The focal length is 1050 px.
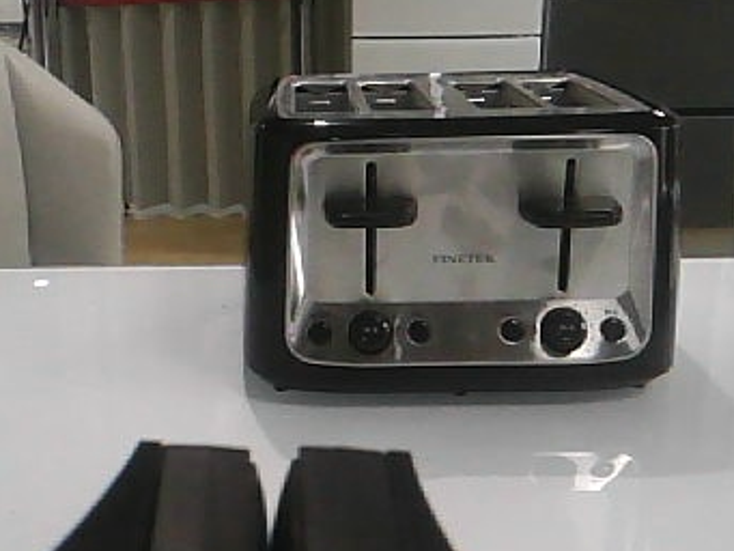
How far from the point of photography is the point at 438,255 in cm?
62.7

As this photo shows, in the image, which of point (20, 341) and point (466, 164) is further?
point (20, 341)

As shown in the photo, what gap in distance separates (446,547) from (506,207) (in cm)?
53.1

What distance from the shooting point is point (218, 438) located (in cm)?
60.2

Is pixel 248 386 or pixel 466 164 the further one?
pixel 248 386

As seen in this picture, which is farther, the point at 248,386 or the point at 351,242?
the point at 248,386

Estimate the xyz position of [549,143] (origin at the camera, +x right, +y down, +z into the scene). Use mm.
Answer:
(103, -75, 610)

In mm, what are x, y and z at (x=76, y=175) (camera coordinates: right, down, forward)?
(-447, -154, 1594)

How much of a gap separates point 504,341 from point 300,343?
12.2 centimetres

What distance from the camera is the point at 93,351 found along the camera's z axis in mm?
724

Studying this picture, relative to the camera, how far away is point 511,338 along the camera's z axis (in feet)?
2.090

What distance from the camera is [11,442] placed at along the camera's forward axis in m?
0.594

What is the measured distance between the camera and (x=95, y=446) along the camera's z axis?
1.935 ft

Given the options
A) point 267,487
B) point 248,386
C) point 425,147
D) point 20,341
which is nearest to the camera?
point 267,487

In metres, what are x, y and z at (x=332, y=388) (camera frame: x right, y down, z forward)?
(-0.021, 0.069, 0.644)

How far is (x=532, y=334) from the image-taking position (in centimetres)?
63.7

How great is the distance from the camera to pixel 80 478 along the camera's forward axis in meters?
0.554

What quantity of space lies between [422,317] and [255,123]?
0.155 meters

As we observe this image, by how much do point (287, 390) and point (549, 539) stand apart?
208 millimetres

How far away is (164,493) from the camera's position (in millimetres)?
103

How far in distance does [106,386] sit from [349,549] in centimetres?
59.9

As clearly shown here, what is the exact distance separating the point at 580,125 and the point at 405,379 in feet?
0.586

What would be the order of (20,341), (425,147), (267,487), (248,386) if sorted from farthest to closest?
(20,341), (248,386), (425,147), (267,487)
